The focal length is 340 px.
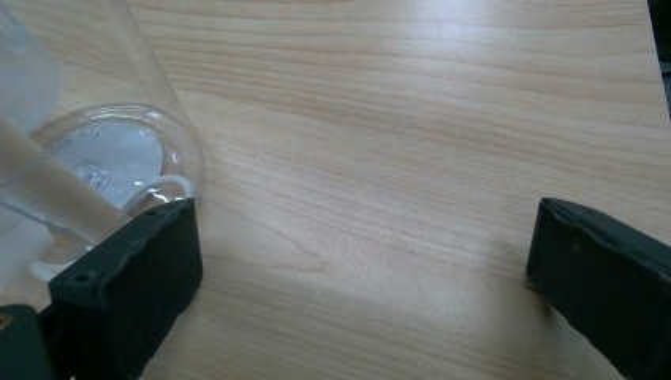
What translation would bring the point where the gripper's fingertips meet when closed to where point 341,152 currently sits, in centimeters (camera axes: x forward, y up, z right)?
(0.6, 2.1, -0.7)

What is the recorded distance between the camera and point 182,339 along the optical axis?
0.298 feet

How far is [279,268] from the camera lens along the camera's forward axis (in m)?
0.10

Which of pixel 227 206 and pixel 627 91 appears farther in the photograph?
pixel 627 91

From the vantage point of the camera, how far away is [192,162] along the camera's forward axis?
11.6 centimetres

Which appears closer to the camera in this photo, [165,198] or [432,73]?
[165,198]

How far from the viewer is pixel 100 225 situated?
86 mm

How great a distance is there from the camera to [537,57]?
0.455 ft

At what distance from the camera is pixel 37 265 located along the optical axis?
0.346 feet

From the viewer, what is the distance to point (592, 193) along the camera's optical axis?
11.1 cm

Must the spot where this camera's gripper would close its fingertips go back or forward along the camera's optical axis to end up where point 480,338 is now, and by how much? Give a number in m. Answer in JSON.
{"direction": "back", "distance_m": 0.021}

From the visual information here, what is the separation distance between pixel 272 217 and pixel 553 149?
3.88 inches

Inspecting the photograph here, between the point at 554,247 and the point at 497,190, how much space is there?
3.7cm

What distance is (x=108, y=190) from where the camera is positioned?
0.11m

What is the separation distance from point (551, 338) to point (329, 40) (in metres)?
0.13

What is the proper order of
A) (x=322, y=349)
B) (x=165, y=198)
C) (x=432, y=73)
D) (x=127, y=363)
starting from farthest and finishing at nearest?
(x=432, y=73), (x=165, y=198), (x=322, y=349), (x=127, y=363)

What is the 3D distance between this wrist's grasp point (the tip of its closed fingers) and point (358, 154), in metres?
0.02

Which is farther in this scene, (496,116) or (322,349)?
(496,116)

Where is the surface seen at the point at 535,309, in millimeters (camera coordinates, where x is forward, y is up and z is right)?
(94, -33, 56)

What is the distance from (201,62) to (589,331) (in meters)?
0.15

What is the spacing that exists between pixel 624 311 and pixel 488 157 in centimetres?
6.4

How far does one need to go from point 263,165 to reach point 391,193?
0.04m

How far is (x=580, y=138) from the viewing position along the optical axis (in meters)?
0.12

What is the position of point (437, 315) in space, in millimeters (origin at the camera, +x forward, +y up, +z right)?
(94, -34, 28)

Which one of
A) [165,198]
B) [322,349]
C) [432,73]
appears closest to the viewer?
[322,349]

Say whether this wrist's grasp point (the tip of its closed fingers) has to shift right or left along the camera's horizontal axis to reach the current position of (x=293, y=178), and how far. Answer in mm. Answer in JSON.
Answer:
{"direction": "left", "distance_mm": 22}

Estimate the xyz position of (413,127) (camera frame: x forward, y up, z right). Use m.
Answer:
(0.123, 0.023, 0.029)
